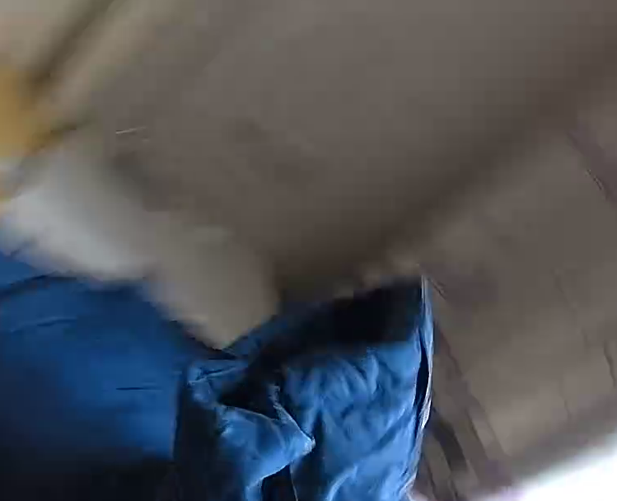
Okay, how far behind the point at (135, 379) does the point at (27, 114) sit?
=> 18.3 inches
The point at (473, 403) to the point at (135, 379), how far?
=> 24.2 inches
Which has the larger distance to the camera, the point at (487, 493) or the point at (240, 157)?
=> the point at (240, 157)
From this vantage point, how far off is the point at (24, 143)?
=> 27.0 inches
